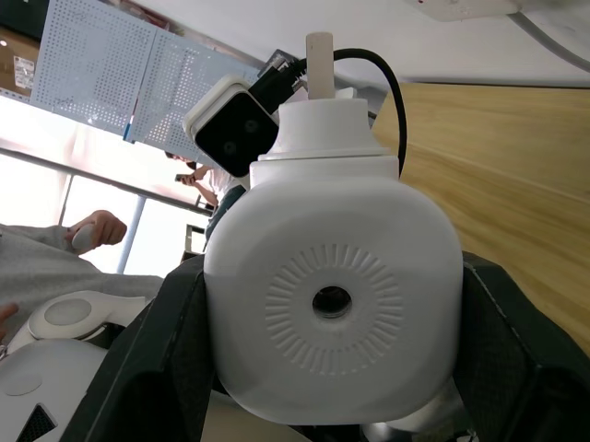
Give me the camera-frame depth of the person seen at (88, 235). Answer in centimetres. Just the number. 84.3
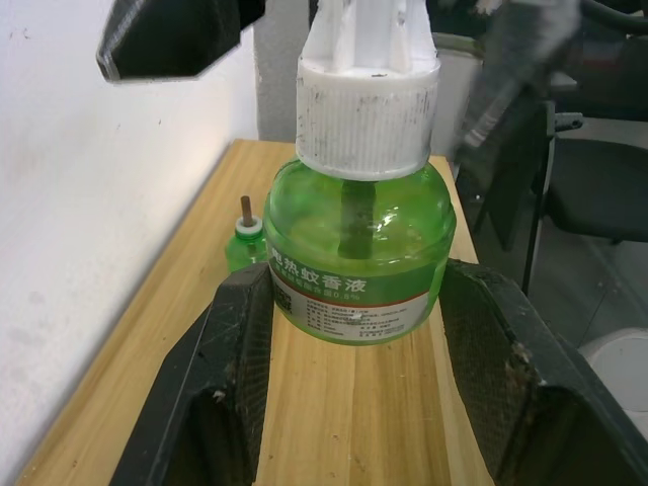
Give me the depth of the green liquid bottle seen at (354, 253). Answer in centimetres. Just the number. 7.4
